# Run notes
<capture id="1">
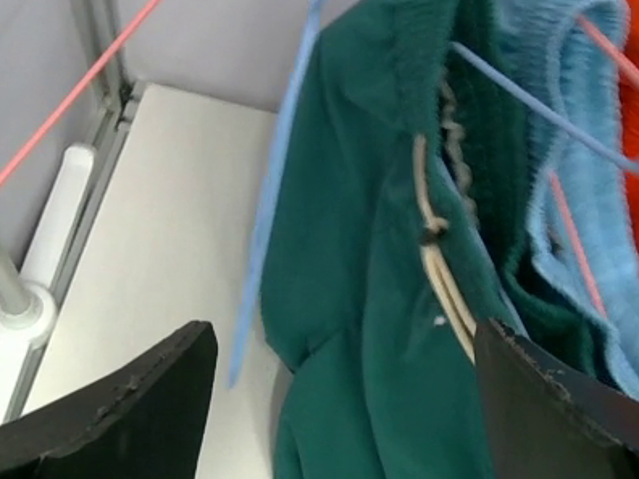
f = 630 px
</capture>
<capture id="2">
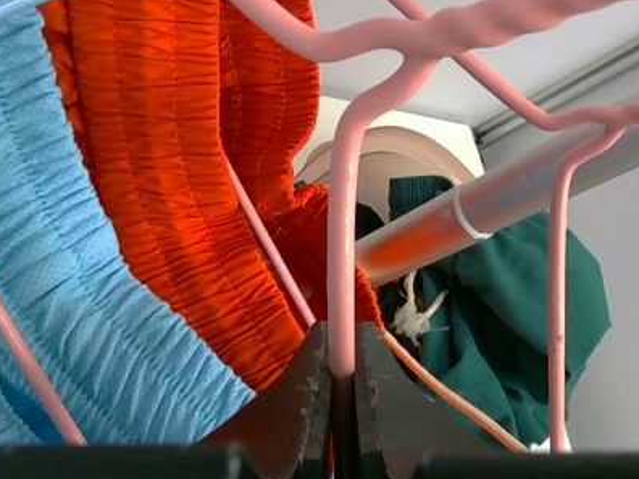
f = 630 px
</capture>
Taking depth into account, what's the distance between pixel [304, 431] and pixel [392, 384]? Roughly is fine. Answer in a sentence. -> The Euclidean distance from pixel [304, 431] to pixel [392, 384] measures 23 mm.
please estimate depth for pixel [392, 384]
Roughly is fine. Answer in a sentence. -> In camera coordinates, pixel [392, 384] has a depth of 100 mm.
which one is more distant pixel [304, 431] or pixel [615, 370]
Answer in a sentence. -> Between pixel [615, 370] and pixel [304, 431], the one that lies farther from the camera is pixel [615, 370].
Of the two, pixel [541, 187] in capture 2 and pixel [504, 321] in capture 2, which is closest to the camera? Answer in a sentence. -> Between pixel [541, 187] in capture 2 and pixel [504, 321] in capture 2, the one more in the foreground is pixel [541, 187] in capture 2.
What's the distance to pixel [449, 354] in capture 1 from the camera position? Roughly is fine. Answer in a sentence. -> Along the camera's viewing axis, pixel [449, 354] in capture 1 is 392 mm out.
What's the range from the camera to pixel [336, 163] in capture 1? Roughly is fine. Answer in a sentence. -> Pixel [336, 163] in capture 1 appears at a camera distance of 443 mm.
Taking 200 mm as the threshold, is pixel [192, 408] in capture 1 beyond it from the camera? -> Nope.
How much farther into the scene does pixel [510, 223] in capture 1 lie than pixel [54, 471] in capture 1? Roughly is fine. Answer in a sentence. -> The front-to-back separation from pixel [54, 471] in capture 1 back to pixel [510, 223] in capture 1 is 266 mm.
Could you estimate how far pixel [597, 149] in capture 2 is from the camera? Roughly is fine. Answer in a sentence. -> Along the camera's viewing axis, pixel [597, 149] in capture 2 is 181 mm out.
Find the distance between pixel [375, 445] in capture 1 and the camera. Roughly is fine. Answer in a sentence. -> From where the picture was taken, pixel [375, 445] in capture 1 is about 480 mm away.
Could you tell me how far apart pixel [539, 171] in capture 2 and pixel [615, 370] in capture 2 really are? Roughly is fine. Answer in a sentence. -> distance from pixel [539, 171] in capture 2 to pixel [615, 370] in capture 2 is roughly 801 mm
